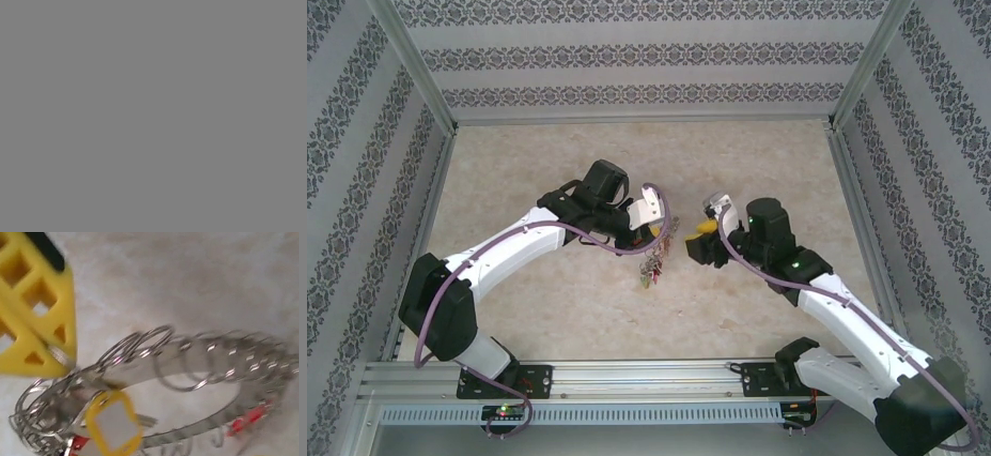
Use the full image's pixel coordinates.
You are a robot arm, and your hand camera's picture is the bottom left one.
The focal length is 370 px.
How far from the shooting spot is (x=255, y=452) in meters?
0.270

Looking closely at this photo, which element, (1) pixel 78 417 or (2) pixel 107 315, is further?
(2) pixel 107 315

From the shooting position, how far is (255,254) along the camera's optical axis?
1.222 ft

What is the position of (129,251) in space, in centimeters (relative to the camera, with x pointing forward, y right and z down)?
(43.1, -2.4, -10.9)

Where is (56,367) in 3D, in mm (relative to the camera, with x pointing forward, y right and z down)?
(130, -33, 8)

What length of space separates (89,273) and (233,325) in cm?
18.8

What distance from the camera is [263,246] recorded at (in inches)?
14.78

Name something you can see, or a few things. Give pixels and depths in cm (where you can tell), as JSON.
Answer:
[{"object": "keyring", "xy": [185, 375]}, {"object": "yellow tag", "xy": [113, 426], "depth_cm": 16.4}]

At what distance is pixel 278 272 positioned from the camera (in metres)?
0.352

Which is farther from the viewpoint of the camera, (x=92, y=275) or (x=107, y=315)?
(x=92, y=275)

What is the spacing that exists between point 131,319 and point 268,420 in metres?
0.170

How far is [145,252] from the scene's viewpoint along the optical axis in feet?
1.386

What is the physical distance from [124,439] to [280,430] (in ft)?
0.507

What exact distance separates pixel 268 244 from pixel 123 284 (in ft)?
0.530

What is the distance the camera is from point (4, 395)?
14.51 inches

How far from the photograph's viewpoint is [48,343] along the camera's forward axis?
12.7 centimetres

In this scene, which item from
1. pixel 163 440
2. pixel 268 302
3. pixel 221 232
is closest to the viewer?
pixel 163 440

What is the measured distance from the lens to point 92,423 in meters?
0.159
